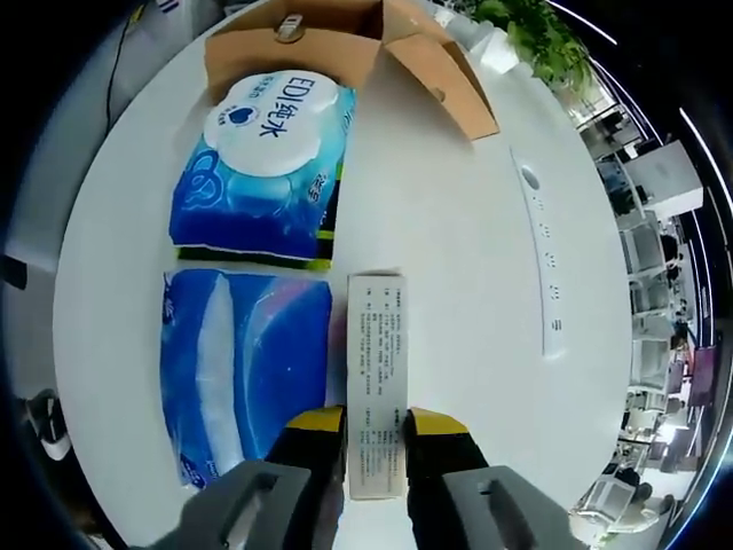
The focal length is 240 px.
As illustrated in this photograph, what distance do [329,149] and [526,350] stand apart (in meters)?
0.26

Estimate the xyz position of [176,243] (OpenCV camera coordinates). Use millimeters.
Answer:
(-122, -32, 108)

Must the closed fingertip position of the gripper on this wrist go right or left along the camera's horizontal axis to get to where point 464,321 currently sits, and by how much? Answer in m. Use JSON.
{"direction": "right", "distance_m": 0.063}

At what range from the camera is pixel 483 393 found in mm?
195

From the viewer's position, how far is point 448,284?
0.20 m

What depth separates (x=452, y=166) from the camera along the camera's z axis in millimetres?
221

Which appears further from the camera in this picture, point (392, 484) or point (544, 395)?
point (544, 395)

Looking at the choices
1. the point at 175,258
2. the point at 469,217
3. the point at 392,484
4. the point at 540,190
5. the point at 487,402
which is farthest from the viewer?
the point at 540,190

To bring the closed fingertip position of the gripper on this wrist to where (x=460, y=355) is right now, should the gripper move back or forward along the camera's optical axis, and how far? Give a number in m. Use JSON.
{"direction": "forward", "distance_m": 0.064}

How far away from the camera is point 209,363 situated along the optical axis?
8.2 centimetres

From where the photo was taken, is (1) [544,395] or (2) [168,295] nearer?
(2) [168,295]

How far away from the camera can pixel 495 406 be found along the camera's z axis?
0.652 ft

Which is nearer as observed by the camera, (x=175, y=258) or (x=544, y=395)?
(x=175, y=258)

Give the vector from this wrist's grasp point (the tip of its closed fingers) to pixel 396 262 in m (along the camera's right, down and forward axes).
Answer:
(0.004, -0.081, 0.056)

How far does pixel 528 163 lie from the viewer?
28.4 cm

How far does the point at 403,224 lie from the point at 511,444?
0.26 metres

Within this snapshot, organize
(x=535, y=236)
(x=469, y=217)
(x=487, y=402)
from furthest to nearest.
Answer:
(x=535, y=236) → (x=469, y=217) → (x=487, y=402)

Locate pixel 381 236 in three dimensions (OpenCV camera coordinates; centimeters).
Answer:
(0.4, -4.6, 18.2)

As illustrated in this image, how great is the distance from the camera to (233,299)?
0.09 meters

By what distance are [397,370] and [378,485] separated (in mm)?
57

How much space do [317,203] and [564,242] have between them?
355mm

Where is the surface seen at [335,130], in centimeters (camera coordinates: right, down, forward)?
(-2.7, -10.6, 12.6)

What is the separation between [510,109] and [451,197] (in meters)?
0.35

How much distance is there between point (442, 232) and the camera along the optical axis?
0.662 ft

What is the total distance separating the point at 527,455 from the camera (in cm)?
21.0

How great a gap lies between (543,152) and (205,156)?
0.51 m

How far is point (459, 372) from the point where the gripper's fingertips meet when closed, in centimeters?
8.5
